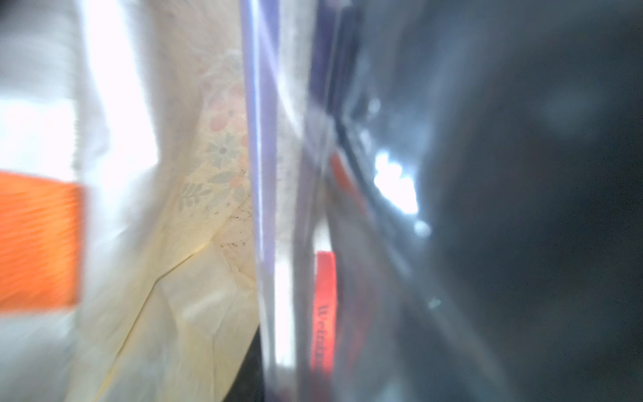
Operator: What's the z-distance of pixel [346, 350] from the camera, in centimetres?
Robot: 7 centimetres
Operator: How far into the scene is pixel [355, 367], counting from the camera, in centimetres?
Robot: 7 centimetres
